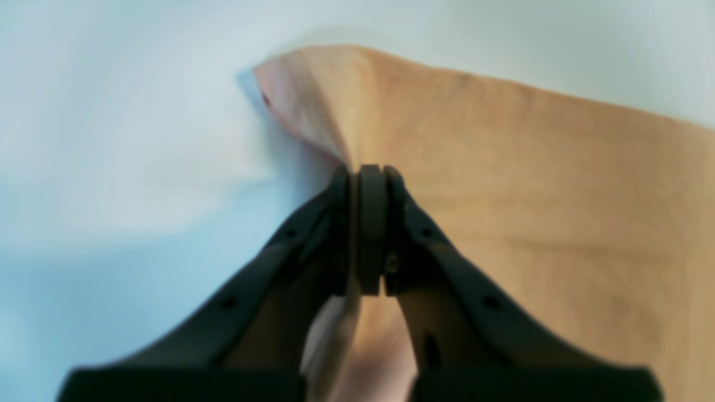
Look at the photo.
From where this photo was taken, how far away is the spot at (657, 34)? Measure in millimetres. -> ~195 millimetres
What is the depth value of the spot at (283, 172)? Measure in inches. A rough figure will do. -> ~5 inches
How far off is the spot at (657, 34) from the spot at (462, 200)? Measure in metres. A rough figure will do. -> ~0.18 metres
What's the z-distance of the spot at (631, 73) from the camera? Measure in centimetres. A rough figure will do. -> ~18 centimetres
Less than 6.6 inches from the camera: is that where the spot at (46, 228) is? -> yes
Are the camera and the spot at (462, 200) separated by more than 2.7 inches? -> yes
